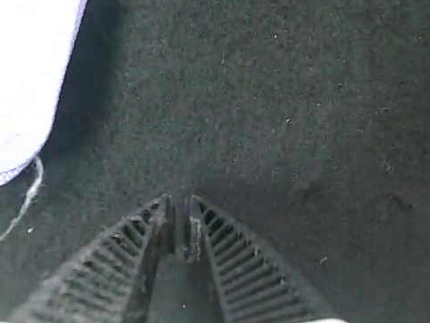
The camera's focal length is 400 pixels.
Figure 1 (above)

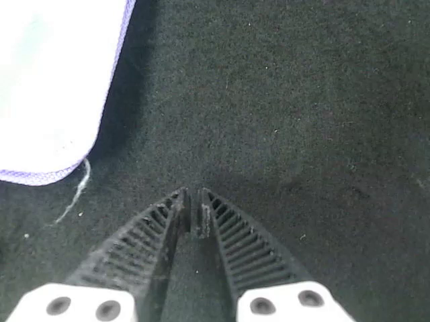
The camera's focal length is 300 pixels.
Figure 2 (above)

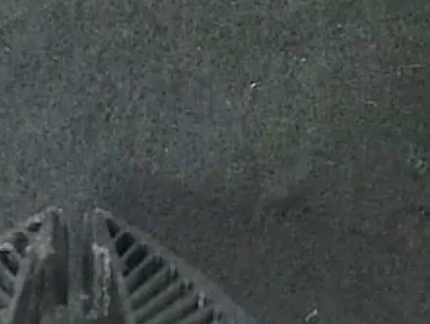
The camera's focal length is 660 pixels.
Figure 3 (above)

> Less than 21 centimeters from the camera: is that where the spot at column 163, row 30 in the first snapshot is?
yes
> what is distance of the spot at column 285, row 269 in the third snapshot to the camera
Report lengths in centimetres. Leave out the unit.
15.3
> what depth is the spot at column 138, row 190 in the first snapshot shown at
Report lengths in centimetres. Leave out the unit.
14.8
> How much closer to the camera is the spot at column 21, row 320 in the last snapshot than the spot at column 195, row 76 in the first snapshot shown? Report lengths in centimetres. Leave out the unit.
5.0
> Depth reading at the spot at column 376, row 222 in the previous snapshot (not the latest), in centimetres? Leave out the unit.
15.1
